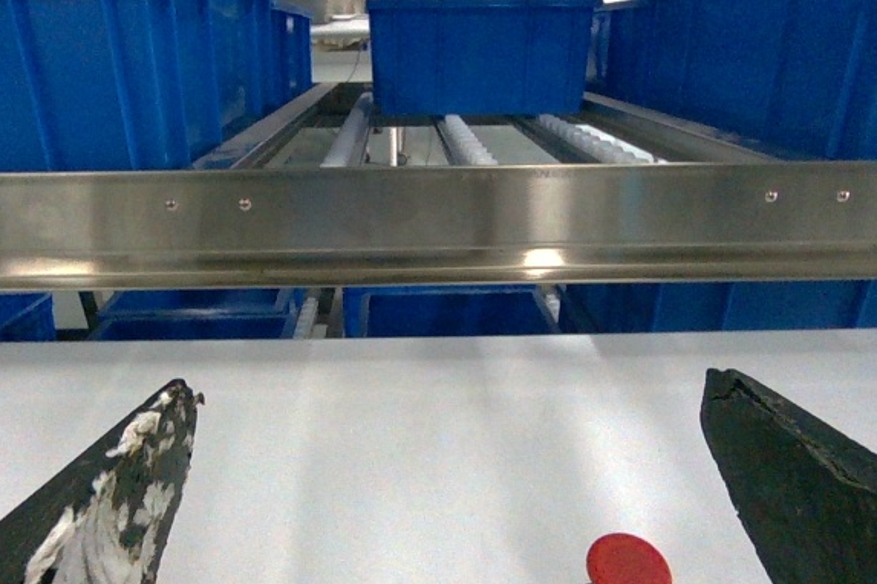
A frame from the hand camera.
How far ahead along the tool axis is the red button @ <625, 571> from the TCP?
9.0cm

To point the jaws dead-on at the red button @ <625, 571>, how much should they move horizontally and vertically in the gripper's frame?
right by 9.6cm, then down by 19.3cm

